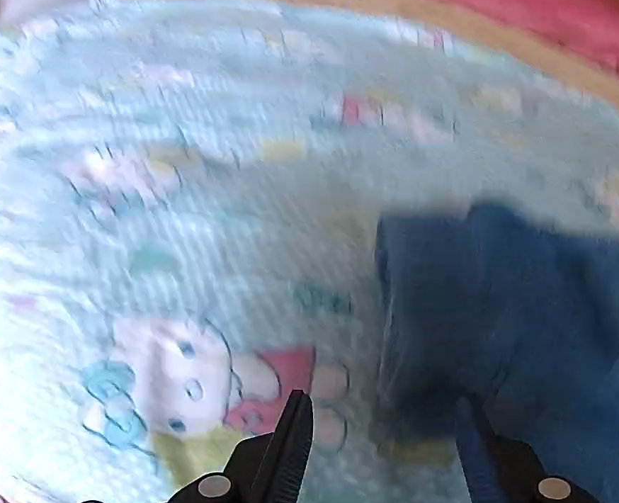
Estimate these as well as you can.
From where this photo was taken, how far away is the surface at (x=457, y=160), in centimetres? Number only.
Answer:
32.1
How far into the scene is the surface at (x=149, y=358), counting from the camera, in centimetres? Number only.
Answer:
18.0
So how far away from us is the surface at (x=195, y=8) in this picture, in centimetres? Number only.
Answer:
57.0
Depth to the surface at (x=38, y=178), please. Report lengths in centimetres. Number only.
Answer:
25.9
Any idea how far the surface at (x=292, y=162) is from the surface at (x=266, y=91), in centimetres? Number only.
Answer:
11.6
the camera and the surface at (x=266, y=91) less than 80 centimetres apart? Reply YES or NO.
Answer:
YES
